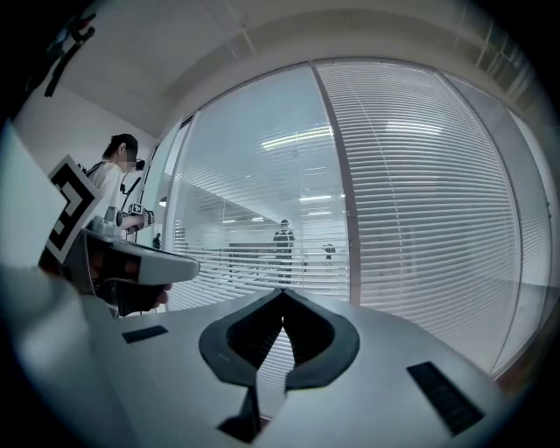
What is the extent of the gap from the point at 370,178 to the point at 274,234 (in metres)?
0.395

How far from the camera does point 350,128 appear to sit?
441mm

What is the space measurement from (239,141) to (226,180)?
23.5 centimetres

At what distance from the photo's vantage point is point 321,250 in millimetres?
418

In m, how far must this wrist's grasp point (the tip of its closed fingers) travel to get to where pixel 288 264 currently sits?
0.355

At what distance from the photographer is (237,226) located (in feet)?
1.783

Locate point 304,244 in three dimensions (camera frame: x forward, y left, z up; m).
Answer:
(0.441, -0.082, -0.076)

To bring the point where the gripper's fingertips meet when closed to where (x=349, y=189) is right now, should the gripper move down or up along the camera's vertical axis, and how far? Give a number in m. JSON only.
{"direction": "up", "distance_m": 0.165}

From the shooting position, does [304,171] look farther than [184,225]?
No

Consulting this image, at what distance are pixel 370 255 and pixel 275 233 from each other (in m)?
0.330

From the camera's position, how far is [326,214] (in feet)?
1.412

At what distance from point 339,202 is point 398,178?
0.771 ft

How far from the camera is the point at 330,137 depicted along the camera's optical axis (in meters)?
0.465

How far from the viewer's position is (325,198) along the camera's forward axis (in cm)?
44.1

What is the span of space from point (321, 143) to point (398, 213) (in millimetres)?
381

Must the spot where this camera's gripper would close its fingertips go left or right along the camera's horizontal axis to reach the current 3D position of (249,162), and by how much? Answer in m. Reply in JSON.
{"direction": "left", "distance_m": 0.138}

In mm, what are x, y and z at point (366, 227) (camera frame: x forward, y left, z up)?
(375, -269, -15)

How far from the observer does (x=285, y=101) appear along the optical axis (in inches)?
22.76

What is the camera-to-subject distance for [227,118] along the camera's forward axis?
718mm

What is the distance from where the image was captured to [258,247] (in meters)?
0.496

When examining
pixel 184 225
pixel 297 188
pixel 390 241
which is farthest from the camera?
pixel 184 225

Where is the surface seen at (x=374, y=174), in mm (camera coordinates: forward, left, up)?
(387, -322, 165)

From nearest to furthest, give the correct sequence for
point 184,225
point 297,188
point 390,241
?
point 390,241 → point 297,188 → point 184,225

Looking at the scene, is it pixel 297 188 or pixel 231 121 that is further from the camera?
pixel 231 121

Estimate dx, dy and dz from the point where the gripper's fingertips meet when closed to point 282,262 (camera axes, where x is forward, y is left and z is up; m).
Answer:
(0.349, -0.012, -0.091)

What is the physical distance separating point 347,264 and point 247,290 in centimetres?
38.3

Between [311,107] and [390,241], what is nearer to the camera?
[390,241]
